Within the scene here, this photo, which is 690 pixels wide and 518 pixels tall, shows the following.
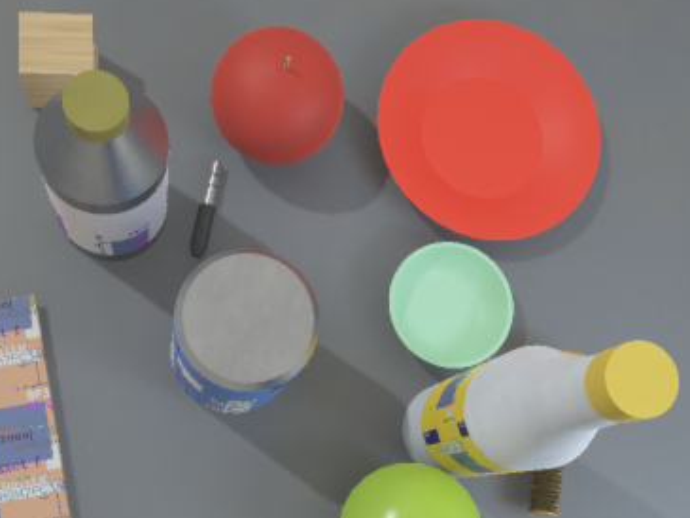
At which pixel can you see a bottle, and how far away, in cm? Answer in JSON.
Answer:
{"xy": [104, 165], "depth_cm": 43.5}

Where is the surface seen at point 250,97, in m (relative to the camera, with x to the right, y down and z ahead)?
(-0.054, -0.091, 0.521)

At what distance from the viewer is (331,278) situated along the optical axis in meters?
0.573

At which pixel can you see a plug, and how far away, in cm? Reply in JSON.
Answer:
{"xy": [205, 214], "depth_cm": 55.6}

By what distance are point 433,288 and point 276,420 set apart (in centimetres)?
13.3

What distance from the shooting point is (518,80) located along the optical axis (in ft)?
2.069

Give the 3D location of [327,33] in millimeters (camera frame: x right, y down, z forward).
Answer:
(-12, -149, 619)

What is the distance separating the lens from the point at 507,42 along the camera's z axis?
62.7 cm

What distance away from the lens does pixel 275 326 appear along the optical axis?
444 mm

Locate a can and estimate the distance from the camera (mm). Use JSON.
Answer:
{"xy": [242, 329], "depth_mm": 440}

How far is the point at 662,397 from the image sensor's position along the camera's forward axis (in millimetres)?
344

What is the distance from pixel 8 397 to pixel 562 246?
36.8cm

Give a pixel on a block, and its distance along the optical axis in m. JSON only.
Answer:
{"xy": [53, 51], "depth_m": 0.528}

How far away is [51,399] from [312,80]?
0.241 meters

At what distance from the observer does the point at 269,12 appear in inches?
24.19

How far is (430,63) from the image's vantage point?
614mm

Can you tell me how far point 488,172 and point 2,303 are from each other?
32.2cm

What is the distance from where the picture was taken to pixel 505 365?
0.425 m
